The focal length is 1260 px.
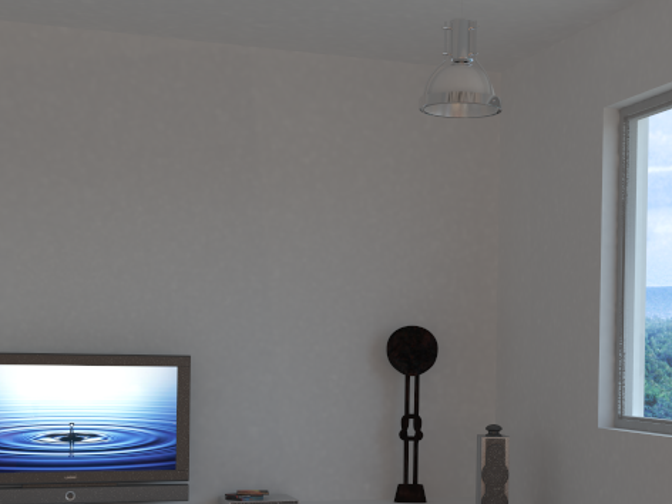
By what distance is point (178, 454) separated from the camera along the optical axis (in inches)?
298

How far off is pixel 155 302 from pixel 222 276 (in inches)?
17.3

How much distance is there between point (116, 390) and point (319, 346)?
133cm

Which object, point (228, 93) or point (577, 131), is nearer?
point (577, 131)

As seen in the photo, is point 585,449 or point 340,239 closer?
point 585,449

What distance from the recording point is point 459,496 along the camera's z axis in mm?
8280

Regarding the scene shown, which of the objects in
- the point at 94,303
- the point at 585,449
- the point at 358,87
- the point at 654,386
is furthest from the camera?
the point at 358,87

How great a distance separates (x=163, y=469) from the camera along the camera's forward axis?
24.7 feet

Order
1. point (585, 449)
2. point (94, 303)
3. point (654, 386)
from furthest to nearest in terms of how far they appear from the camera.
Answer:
point (94, 303) → point (585, 449) → point (654, 386)

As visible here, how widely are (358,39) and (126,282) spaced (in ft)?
6.68

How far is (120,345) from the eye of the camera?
306 inches

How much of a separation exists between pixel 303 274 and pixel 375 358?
713 millimetres

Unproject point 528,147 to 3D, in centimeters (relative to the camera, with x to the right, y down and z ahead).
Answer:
(123, -67, 806)

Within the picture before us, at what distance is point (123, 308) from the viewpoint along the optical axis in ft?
25.5

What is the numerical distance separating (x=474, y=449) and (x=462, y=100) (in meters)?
3.40

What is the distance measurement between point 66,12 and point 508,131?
2.86 meters

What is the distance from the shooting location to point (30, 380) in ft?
24.2

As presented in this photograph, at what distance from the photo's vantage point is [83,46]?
785cm

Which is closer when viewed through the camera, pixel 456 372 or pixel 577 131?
pixel 577 131

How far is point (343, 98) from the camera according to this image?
8262 millimetres

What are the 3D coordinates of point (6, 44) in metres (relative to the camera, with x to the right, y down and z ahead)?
(-1.90, -1.19, 7.73)

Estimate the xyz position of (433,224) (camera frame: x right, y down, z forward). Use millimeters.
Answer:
(646, -182, 8364)

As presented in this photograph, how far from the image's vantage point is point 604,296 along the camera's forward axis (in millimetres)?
7011
